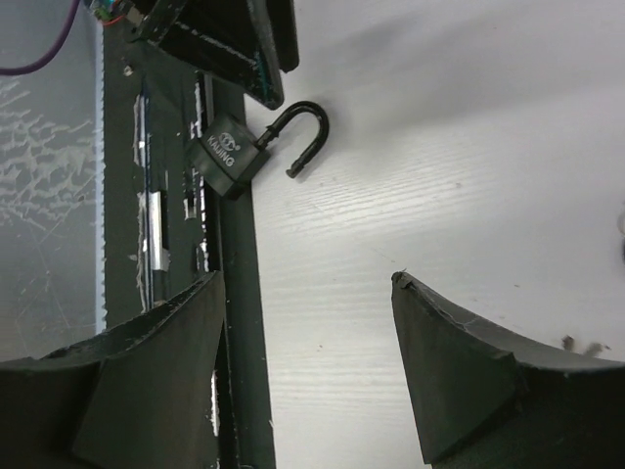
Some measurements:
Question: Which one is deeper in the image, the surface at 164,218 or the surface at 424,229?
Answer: the surface at 164,218

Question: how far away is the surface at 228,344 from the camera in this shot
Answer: approx. 303 mm

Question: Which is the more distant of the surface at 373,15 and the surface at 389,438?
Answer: the surface at 373,15

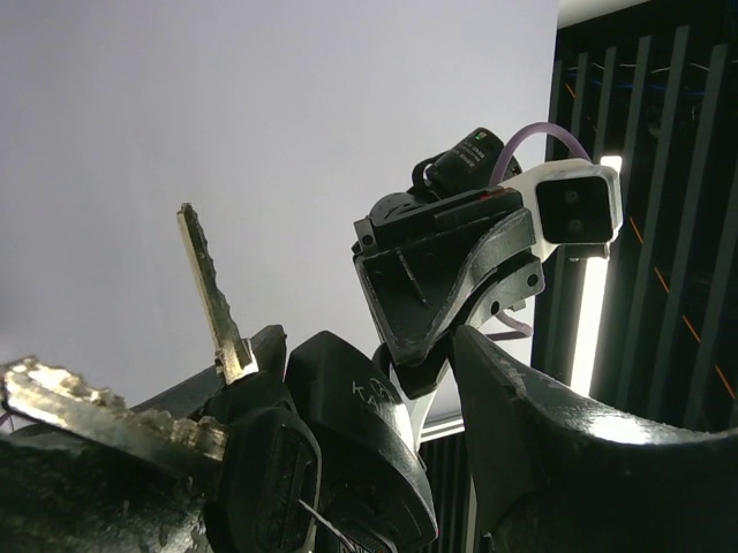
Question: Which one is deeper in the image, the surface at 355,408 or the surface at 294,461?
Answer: the surface at 355,408

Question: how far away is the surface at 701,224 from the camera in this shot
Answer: approx. 1631 mm

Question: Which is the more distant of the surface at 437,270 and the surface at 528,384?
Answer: the surface at 437,270

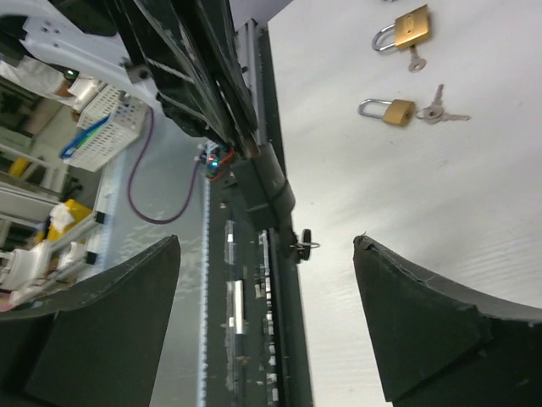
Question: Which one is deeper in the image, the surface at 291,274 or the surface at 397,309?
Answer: the surface at 291,274

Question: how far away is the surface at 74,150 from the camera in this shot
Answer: approx. 887 mm

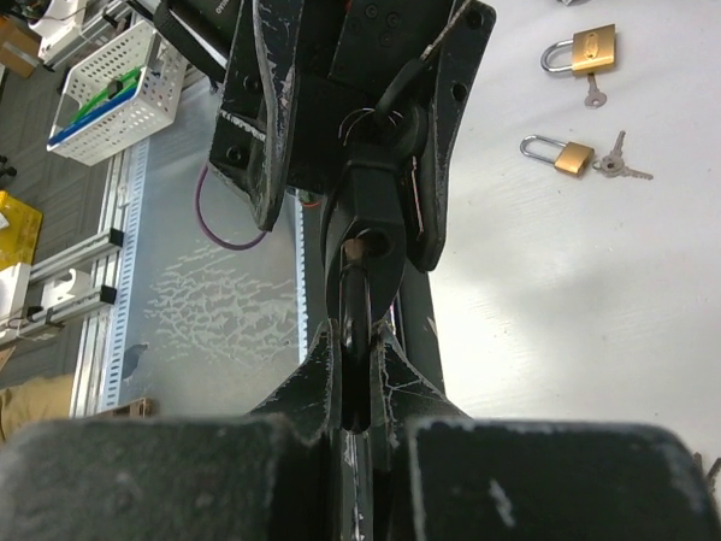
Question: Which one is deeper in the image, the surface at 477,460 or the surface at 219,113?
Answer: the surface at 219,113

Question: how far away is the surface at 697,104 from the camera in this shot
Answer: approx. 422 mm

